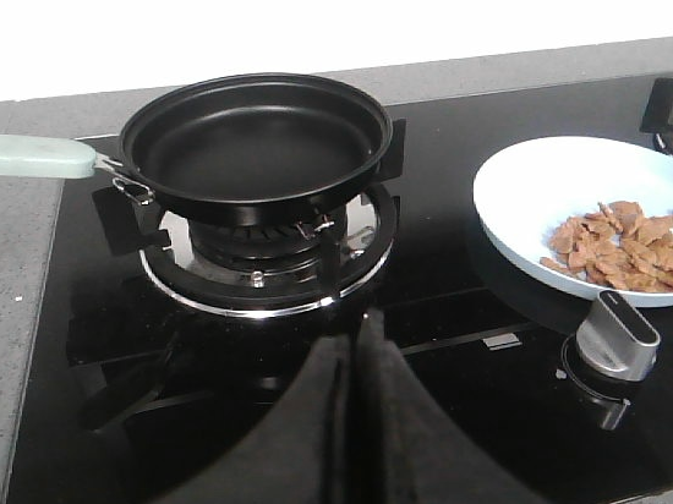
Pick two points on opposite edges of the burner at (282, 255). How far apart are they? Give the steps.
True size: about 16.0 cm
Edges: (145, 272), (390, 242)
Size in pixels = sqrt((390 - 145)^2 + (272 - 242)^2) = 247 px
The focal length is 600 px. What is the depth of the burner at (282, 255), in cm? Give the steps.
Distance = focal length * true size / size in pixels = 600 * 16.0 / 247 = 38.9 cm
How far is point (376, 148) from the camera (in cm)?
37.2
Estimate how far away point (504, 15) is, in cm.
67.5
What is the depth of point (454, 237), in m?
0.43
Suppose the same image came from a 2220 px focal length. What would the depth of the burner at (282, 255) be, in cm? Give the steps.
Distance = focal length * true size / size in pixels = 2220 * 16.0 / 247 = 143.8 cm
